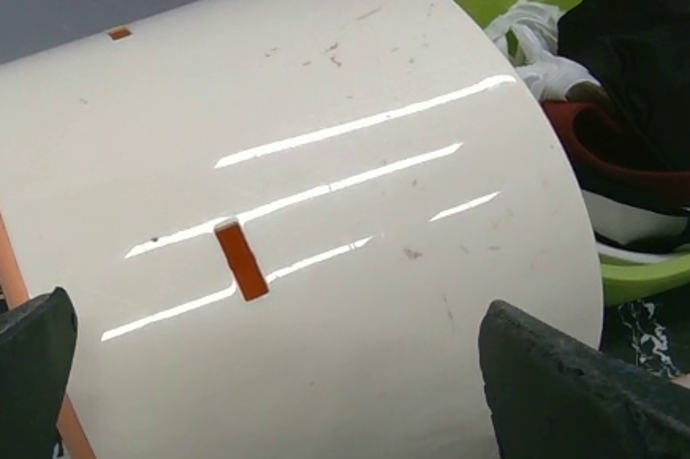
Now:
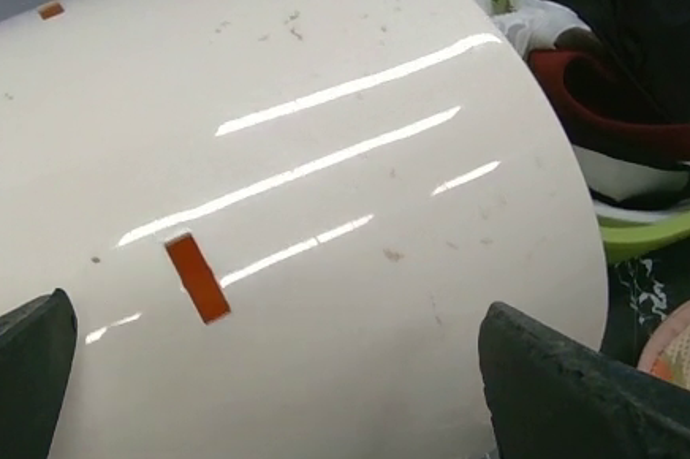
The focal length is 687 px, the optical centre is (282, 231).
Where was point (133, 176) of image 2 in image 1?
[190, 171]
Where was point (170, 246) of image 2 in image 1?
[219, 231]
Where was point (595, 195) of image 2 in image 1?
[599, 236]
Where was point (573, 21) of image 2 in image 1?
[584, 76]
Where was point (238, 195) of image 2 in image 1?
[280, 193]
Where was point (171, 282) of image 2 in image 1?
[218, 261]
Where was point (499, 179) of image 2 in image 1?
[508, 195]
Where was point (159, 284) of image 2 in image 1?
[206, 262]
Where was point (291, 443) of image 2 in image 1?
[314, 416]
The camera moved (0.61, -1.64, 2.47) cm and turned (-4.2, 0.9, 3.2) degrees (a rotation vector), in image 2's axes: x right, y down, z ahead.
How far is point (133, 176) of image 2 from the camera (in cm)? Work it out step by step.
Match in image 1: (190, 171)
Lens distortion: small
Corrected for the turn = (190, 171) rotated by (4.2, -0.9, -3.2) degrees = (173, 125)
Disparity in y = 125 - 176 = -51 px
Pixels from centre = 125 - 231 = -106 px
Depth = (focal length * move down - pixels from centre * move ahead) / disparity = (687 * (-1.64) - (-106) * 2.47) / (-51) = (-1126.68 - (-261.82)) / (-51) = -864.86 / (-51) = 17.0 cm
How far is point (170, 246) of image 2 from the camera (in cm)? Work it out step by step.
Match in image 1: (219, 231)
Lens distortion: small
Corrected for the turn = (219, 231) rotated by (4.2, -0.9, -3.2) degrees = (207, 184)
Disparity in y = 184 - 246 = -62 px
Pixels from centre = 184 - 231 = -47 px
Depth = (focal length * move down - pixels from centre * move ahead) / disparity = (687 * (-1.64) - (-47) * 2.47) / (-62) = (-1126.68 - (-116.09)) / (-62) = -1010.59 / (-62) = 16.3 cm
